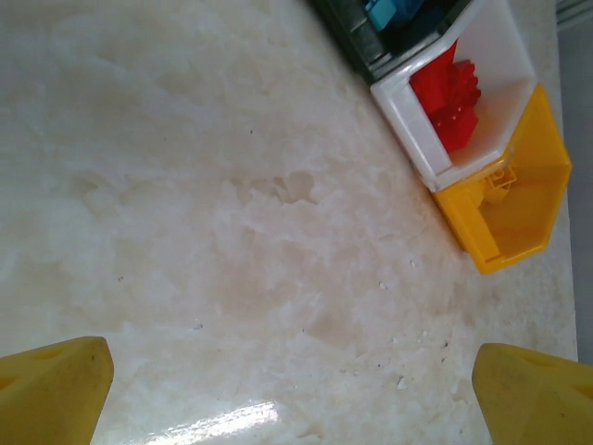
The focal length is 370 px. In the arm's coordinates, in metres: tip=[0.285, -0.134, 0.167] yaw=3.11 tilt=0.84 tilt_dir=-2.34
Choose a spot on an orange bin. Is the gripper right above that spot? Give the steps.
Orange bin: pixel (501, 212)
Spot straight below the gripper: (137, 309)
Gap right in the image ≈ 0.399 m
Gap up in the image ≈ 0.096 m
Image right, in the arm's axes = (cos(yaw), sin(yaw)) = (cos(3.11), sin(3.11)) = (-1.000, 0.032)
Image up, in the arm's axes = (-sin(yaw), cos(yaw)) = (-0.032, -1.000)
Move = gap right · image right + gap up · image up = 0.399 · (-1.000, 0.032) + 0.096 · (-0.032, -1.000) = (-0.402, -0.083) m
New position = tip + move = (0.285, -0.134) + (-0.402, -0.083) = (-0.117, -0.217) m
Length of the move = √((-0.402)² + (-0.083)²) = 0.410 m
Lined up (within 0.02 m)? 0.410 ≥ 0.02, so no
